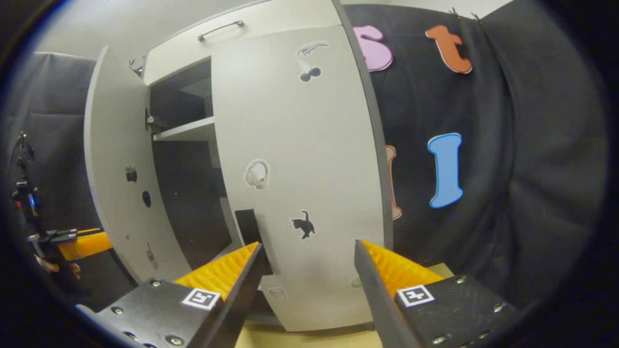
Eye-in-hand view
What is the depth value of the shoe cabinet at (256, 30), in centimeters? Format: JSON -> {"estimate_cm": 30.8}
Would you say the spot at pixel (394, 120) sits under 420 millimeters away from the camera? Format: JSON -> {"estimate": false}
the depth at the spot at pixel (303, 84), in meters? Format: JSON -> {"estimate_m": 0.312}
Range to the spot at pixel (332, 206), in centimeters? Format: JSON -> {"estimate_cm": 34.2}
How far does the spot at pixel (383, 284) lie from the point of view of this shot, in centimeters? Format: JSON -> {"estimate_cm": 8.9}
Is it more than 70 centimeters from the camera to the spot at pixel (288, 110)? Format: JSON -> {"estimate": false}
